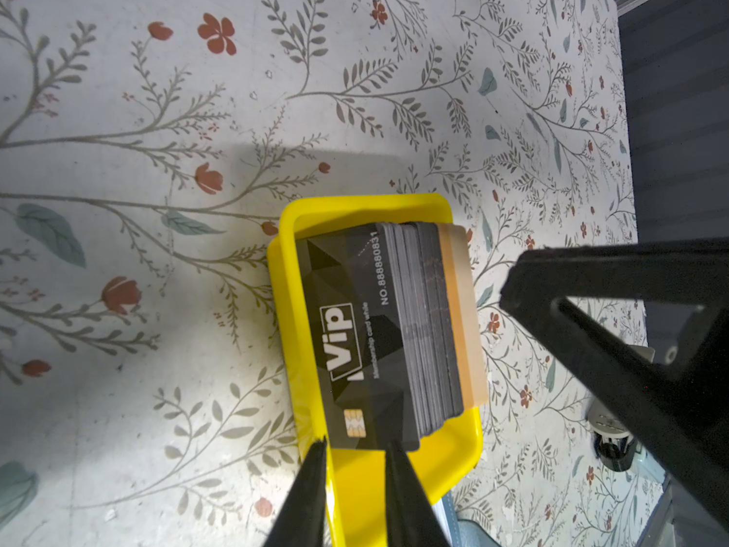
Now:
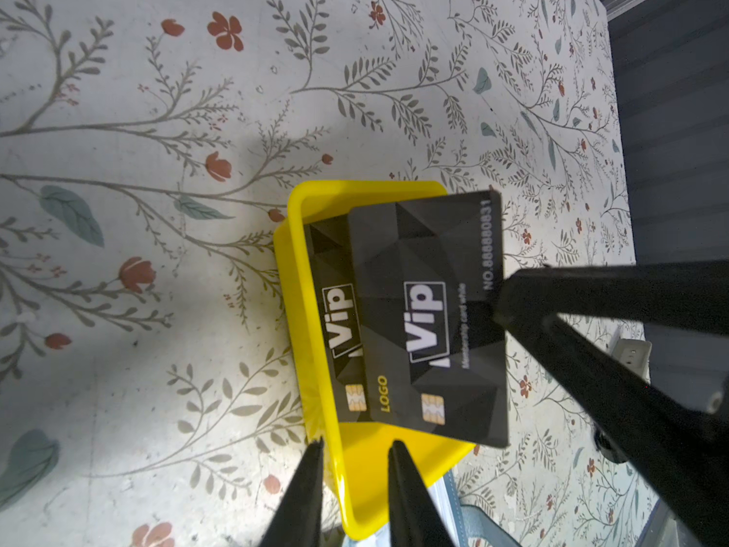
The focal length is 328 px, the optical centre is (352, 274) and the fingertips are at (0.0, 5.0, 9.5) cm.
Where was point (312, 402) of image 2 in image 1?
[306, 421]
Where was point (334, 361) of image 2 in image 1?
[331, 384]
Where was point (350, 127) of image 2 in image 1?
[349, 133]
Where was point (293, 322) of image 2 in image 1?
[286, 339]
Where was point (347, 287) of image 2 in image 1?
[346, 307]
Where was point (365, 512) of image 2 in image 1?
[358, 541]
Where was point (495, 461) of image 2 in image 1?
[493, 473]
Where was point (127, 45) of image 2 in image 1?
[110, 51]
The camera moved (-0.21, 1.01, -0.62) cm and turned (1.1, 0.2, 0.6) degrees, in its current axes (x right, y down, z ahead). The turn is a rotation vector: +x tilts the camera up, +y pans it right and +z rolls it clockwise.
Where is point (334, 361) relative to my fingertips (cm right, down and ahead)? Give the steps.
Same point in image 1: (331, 384)
Lens distortion: small
Corrected for the turn = (331, 384) rotated by (-1.1, -0.2, -0.6) degrees = (331, 391)
Parallax in y = 391 - 361 = 30 px
Pixels from centre = 391 - 274 = 117 px
Depth = (focal length * move down - pixels from centre * move ahead) / parallax = (328 * 1.01 - 117 * (-0.62)) / 30 = (331.28 - (-72.54)) / 30 = 403.82 / 30 = 13.5 cm
Right of the camera: about -0.7 cm
Down from the camera: about 3.4 cm
Offset = (right, down, depth) - fingertips = (-0.7, 3.4, 13.5) - (0.0, 5.0, 9.5) = (-0.7, -1.6, 4.0) cm
Between the fingers? no
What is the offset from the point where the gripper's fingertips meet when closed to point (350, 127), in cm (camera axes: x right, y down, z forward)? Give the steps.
Same point in image 1: (349, 133)
Lens distortion: small
Corrected for the turn = (349, 133) rotated by (-1.1, -0.2, -0.6) degrees = (346, 140)
Parallax in y = 140 - 127 = 13 px
Pixels from centre = 140 - 274 = -134 px
Depth = (focal length * move down - pixels from centre * move ahead) / parallax = (328 * 1.01 - (-134) * (-0.62)) / 13 = (331.28 - 83.08) / 13 = 248.2 / 13 = 19.1 cm
Right of the camera: about -0.1 cm
Down from the camera: about -8.0 cm
Offset = (right, down, depth) - fingertips = (-0.1, -8.0, 19.1) - (0.0, 5.0, 9.5) = (-0.1, -13.0, 9.6) cm
Between the fingers? no
